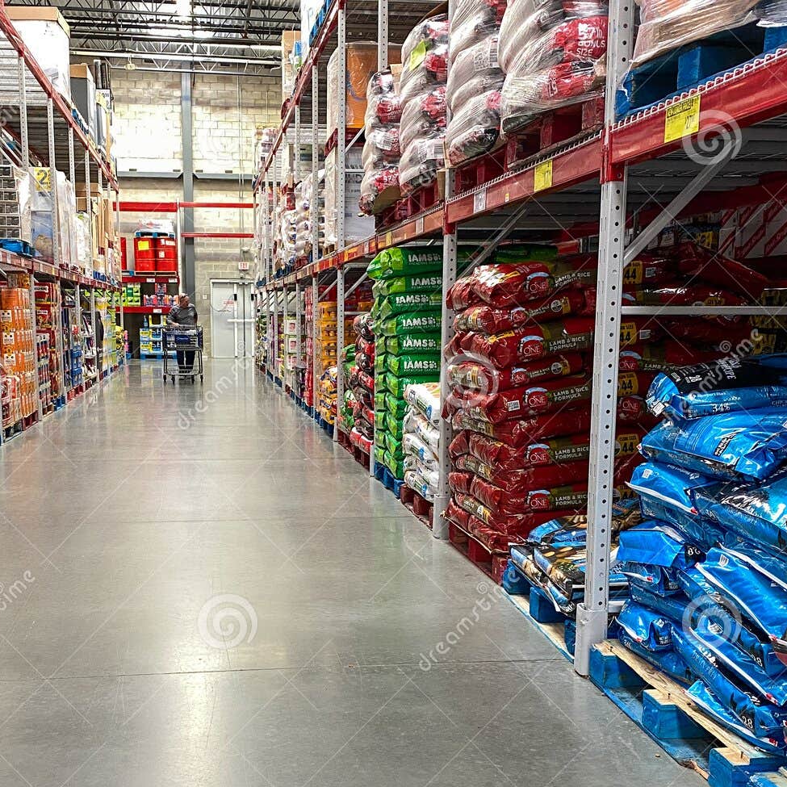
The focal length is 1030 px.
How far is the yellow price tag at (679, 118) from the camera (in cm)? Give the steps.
Endpoints: (699, 94), (663, 143)
Actual size ≈ 17.5 cm
Size in the image = sqrt((699 - 663)^2 + (143 - 94)^2) = 61 px
Depth = focal length * actual size / size in the image = 1030 * 17.5 / 61 = 295.5 cm
